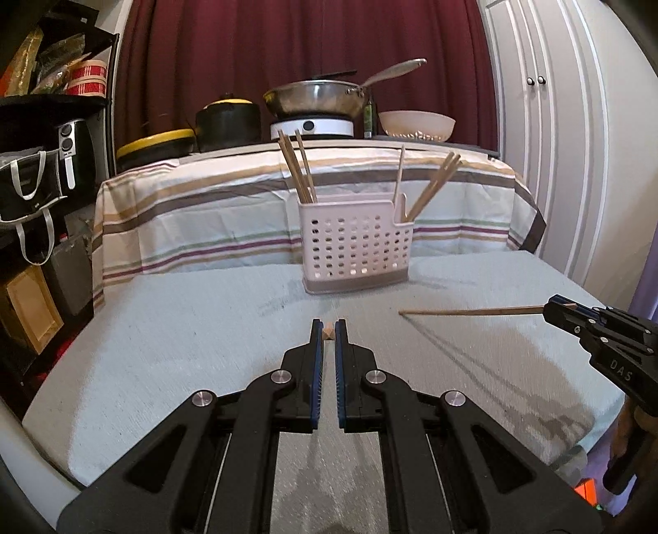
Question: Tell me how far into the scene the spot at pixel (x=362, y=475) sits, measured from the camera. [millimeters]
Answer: 150

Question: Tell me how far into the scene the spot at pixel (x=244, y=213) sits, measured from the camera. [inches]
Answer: 21.9

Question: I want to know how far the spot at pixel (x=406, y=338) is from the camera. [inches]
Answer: 11.8

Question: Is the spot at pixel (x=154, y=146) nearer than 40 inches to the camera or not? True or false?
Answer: True.

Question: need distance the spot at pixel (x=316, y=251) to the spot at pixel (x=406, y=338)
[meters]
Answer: 0.182

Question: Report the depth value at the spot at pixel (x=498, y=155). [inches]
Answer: 24.6

